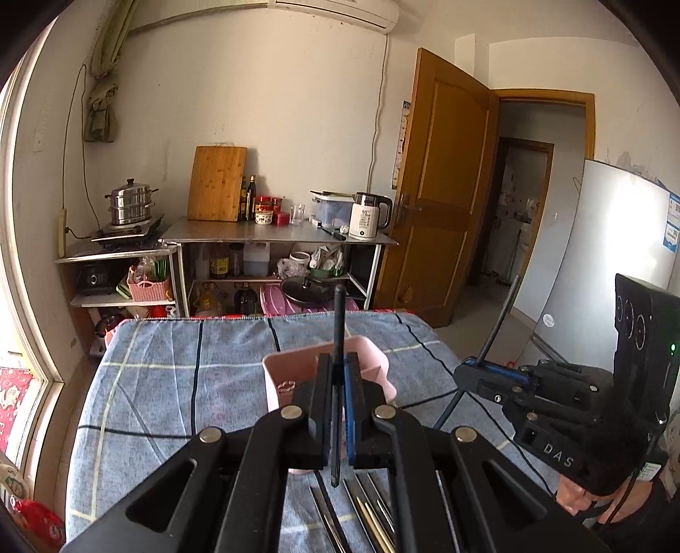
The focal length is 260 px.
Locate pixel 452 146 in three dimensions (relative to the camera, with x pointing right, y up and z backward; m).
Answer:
(0.716, 0.898, -1.309)

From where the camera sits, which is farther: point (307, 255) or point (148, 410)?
point (307, 255)

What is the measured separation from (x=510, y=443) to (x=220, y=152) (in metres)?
1.671

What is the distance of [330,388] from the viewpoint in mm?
95

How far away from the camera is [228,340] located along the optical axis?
49.9cm

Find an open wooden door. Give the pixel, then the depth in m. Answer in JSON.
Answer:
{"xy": [442, 187], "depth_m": 1.427}

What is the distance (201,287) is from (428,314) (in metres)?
1.586

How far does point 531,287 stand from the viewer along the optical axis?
7.378ft

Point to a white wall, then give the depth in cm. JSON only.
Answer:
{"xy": [298, 106], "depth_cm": 126.0}

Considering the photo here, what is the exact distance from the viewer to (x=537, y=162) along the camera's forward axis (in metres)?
2.138

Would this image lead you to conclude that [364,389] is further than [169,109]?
No

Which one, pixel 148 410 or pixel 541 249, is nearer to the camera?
pixel 148 410

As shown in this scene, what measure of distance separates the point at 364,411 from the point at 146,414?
1.303 feet

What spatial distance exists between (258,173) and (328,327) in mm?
1186

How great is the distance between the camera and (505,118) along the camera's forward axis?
212.4cm

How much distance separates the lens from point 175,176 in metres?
1.195

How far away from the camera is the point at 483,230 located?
2860mm

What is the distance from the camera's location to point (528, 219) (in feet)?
9.928

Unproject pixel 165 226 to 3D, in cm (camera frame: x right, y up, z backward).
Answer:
(-94.3, 36.2, -119.1)
